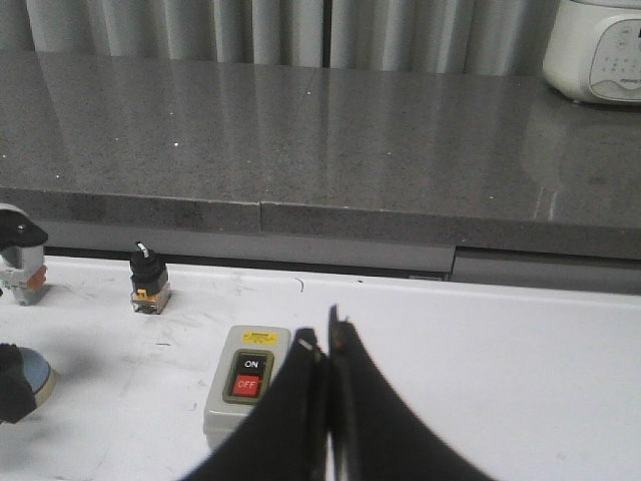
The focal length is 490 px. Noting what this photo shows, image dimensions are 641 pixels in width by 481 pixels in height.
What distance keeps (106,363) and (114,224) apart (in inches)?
6.84

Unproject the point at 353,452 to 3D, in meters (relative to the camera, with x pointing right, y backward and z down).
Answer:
(0.005, -0.067, 0.030)

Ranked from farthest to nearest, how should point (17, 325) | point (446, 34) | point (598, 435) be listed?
point (446, 34), point (17, 325), point (598, 435)

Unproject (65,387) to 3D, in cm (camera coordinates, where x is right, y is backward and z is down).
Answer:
(-22.2, -44.0, 14.0)

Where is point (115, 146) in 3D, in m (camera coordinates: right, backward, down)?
(-0.271, -0.666, -0.110)

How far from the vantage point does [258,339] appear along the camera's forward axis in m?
0.426

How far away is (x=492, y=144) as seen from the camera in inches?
27.99

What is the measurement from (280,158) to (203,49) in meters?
0.603

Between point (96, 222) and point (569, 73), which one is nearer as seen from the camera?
point (96, 222)

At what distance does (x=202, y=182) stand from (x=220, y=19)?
2.020 feet

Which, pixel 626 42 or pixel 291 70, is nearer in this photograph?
pixel 626 42

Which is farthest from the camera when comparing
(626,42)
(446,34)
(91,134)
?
(446,34)

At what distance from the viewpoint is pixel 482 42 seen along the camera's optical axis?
1.074m

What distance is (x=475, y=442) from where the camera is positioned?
1.331ft

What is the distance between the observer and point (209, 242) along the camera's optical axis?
0.589 meters

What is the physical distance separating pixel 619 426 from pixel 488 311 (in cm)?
16.0

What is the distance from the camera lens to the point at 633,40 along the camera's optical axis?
0.771m

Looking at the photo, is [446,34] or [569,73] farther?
[446,34]

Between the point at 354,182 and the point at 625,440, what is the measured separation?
362 millimetres

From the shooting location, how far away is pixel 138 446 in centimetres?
39.3

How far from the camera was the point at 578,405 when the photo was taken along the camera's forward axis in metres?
0.439

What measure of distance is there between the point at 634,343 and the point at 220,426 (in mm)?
419

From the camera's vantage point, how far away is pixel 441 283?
1.910ft
